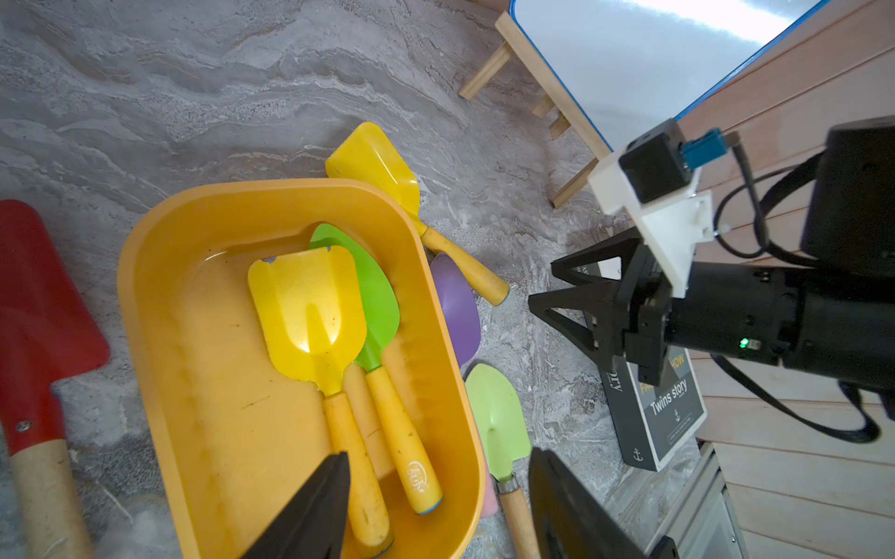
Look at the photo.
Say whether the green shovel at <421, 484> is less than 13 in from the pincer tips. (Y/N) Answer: Y
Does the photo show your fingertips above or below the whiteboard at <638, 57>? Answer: below
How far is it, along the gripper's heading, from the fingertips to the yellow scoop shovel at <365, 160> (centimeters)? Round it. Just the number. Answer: 22
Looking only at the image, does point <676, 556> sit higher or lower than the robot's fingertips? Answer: lower
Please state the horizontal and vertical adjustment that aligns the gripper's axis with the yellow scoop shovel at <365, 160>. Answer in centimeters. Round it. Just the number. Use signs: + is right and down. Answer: [-6, -6]
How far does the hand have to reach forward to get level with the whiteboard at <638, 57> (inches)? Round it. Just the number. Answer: 12
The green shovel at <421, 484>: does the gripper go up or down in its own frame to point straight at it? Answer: down
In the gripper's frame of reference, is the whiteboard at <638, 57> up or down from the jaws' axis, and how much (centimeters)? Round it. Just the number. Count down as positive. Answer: -14
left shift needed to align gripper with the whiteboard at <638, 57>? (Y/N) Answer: N
